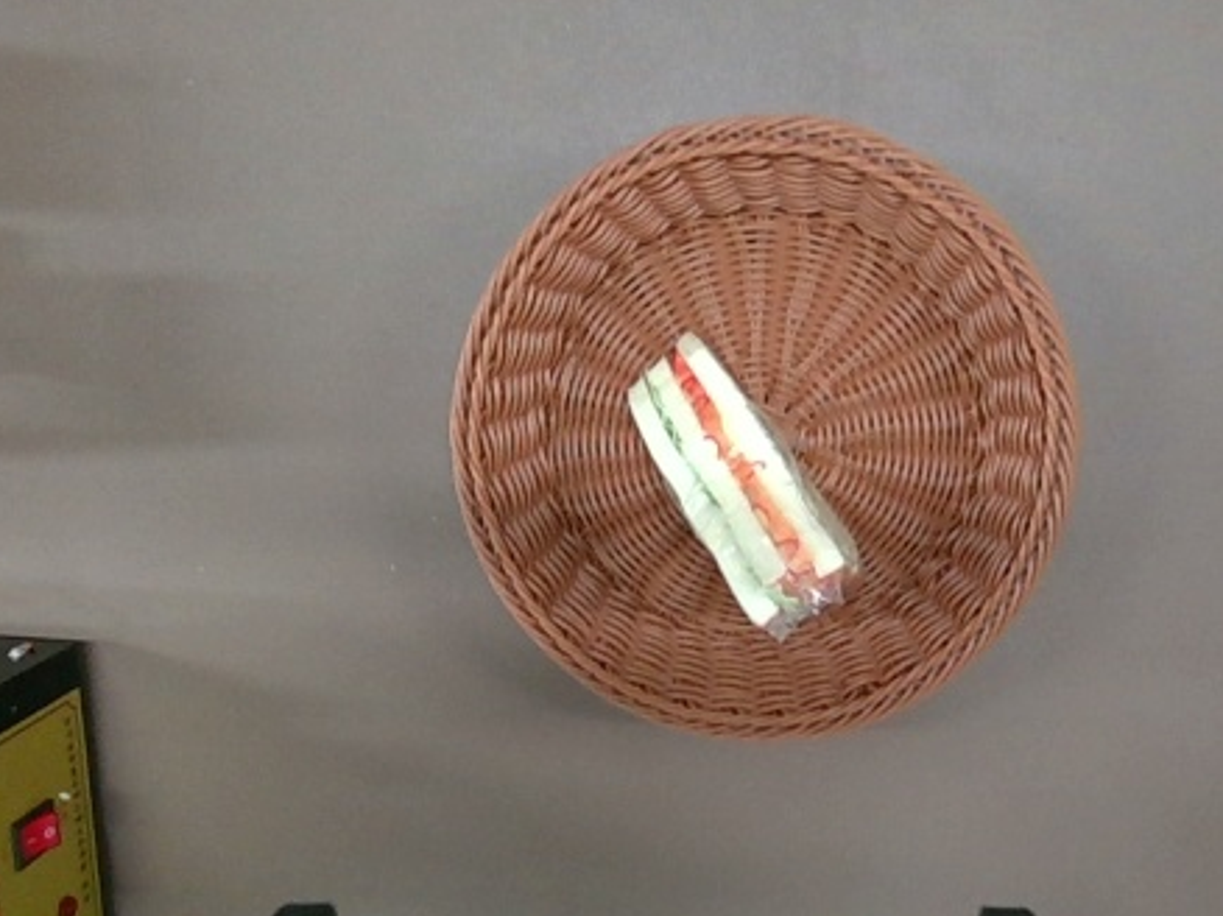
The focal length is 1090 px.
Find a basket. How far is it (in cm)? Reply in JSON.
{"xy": [880, 311], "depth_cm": 53.0}
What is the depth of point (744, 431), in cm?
47.9
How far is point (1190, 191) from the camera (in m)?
0.529
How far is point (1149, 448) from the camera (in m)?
0.562
